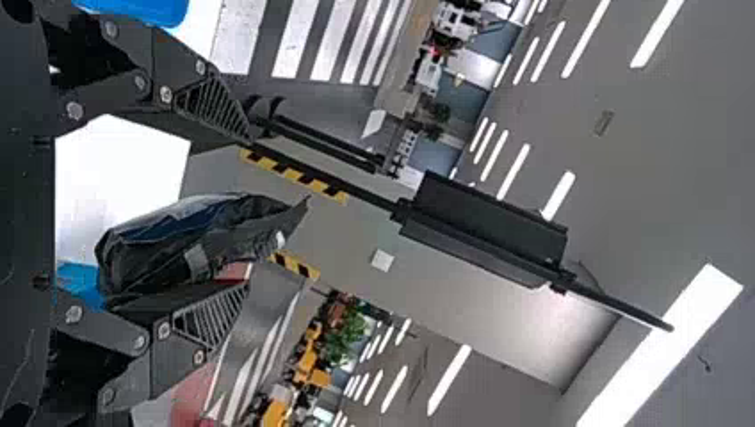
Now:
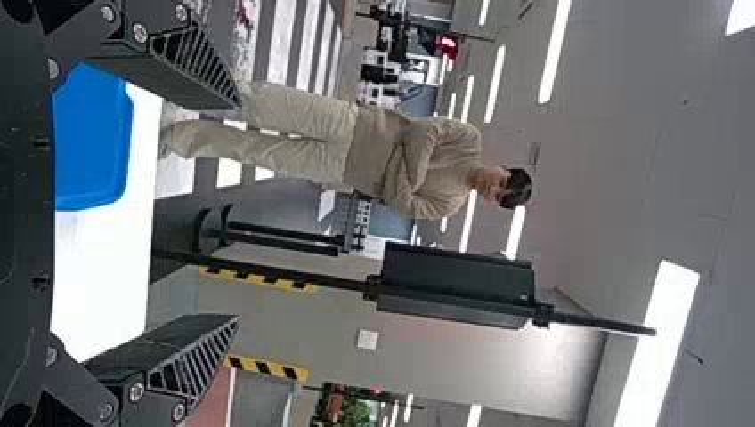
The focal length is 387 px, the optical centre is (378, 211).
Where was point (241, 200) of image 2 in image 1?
[292, 96]
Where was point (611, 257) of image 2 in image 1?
[651, 246]
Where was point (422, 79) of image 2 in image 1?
[507, 14]
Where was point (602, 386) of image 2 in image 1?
[596, 364]
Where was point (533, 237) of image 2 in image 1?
[574, 206]
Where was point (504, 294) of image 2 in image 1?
[531, 252]
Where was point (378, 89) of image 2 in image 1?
[457, 15]
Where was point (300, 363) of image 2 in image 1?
[314, 265]
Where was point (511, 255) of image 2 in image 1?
[548, 216]
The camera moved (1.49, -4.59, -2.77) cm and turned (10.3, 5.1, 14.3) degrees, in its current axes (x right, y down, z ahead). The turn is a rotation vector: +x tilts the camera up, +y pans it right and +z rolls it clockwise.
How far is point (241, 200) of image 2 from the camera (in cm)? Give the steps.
In image 1: (292, 96)
Lens distortion: small
With the camera's turn undone = (292, 96) rotated by (-10.3, -5.1, -14.3) degrees = (241, 195)
Shift in y = 195 - 200 = -5 px, too small to triangulate
Depth ≈ 285.6 cm
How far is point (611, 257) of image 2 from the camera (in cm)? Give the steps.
In image 1: (651, 246)
Lens distortion: small
With the camera's turn undone = (651, 246) rotated by (-10.3, -5.1, -14.3) degrees = (615, 251)
Shift in y = 251 - 257 = -6 px, too small to triangulate
Depth ≈ 253.8 cm
